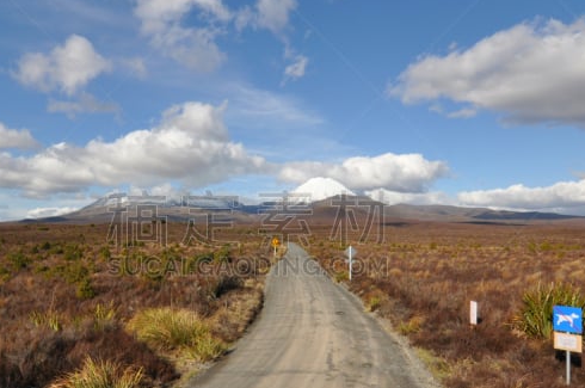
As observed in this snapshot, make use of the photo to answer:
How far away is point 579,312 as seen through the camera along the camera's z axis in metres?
7.91

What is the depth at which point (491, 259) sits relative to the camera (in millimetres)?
35085

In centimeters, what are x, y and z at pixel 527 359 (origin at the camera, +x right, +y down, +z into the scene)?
(531, 386, 962)

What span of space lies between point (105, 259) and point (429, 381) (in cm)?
2876

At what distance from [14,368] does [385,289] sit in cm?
1641

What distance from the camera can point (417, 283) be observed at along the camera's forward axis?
20924 millimetres

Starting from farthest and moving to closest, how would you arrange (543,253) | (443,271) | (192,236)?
1. (192,236)
2. (543,253)
3. (443,271)

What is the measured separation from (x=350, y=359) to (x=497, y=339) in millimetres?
3943

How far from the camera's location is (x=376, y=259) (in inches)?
1443

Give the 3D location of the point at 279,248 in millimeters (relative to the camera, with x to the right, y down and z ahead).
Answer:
(-1886, 7611, 53950)

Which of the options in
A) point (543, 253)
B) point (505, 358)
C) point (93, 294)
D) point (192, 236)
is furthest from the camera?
point (192, 236)

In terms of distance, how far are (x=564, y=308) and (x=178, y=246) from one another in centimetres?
4468

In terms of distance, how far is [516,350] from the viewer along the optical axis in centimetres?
1002

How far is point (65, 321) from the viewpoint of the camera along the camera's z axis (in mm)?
10988

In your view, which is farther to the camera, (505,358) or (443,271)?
(443,271)

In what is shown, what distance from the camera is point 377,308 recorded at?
660 inches

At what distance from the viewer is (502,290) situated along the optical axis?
18110 millimetres

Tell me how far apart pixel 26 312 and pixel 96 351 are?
20.4ft

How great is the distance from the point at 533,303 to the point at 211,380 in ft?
29.2

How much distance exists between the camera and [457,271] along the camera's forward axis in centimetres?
2557

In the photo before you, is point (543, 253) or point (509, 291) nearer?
point (509, 291)

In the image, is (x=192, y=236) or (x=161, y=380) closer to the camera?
(x=161, y=380)

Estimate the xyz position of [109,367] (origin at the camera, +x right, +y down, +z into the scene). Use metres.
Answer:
(-3.52, 3.33, 7.14)
